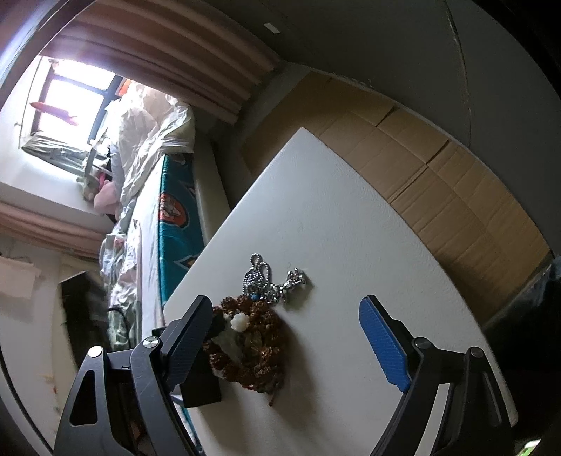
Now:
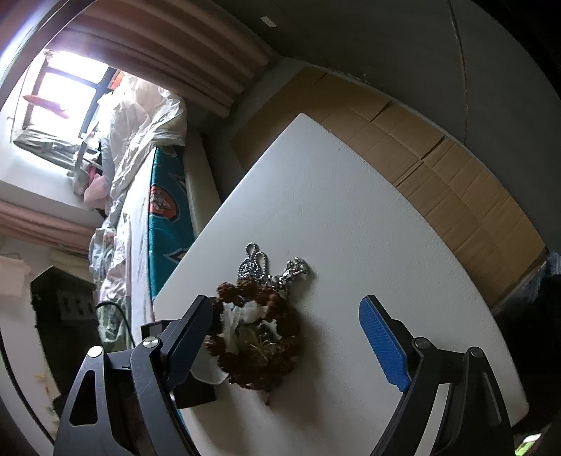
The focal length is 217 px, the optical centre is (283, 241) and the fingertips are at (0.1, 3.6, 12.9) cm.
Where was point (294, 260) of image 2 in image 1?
[294, 271]
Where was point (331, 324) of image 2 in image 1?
[326, 331]
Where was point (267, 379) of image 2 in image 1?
[269, 380]
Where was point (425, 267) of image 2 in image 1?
[415, 278]
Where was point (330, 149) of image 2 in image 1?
[328, 165]
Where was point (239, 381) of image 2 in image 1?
[242, 382]
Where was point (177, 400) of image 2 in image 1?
[185, 399]
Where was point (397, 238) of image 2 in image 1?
[388, 251]
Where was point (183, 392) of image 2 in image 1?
[191, 392]
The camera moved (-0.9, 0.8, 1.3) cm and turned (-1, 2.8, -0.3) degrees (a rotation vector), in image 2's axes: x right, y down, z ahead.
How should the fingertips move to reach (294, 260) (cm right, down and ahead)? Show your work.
Match in image 1: (294, 271)
Lens distortion: small
Corrected for the turn = (294, 271) rotated by (1, -2.8, 0.3) degrees = (283, 267)
Shift in x = 283 − 294 = -11 px
Pixels from centre = 283 − 283 = 0 px
Depth = (focal length × move right − pixels from centre × move ahead) ÷ shift = (217 × (-0.9) − 0 × 1.3) ÷ (-11) = (-195.3 − 0) ÷ (-11) = -195.3 ÷ (-11) = 17.8 cm
Right of the camera = (x − centre x) × depth ÷ focal length = (294 − 283) × 17.8 ÷ 217 = 0.9 cm
Down from the camera = (y − centre y) × depth ÷ focal length = (260 − 241) × 17.8 ÷ 217 = 1.6 cm
From the fingertips = (right, down, depth) − fingertips = (0.9, 1.6, 17.8) − (0.1, 3.6, 12.9) = (0.8, -2.0, 4.9) cm
Would the fingertips close on that exact spot? no
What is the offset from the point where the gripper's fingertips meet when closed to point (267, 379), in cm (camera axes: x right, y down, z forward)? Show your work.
Match in image 1: (269, 380)
Lens distortion: too large to triangulate
Estimated depth ≈ 15.9 cm
Right of the camera ≈ -1.4 cm
Down from the camera ≈ 11.8 cm
From the fingertips = (right, down, depth) − fingertips = (-1.4, 11.8, 15.9) − (0.1, 3.6, 12.9) = (-1.5, 8.2, 3.0) cm
Would the fingertips close on that exact spot? no
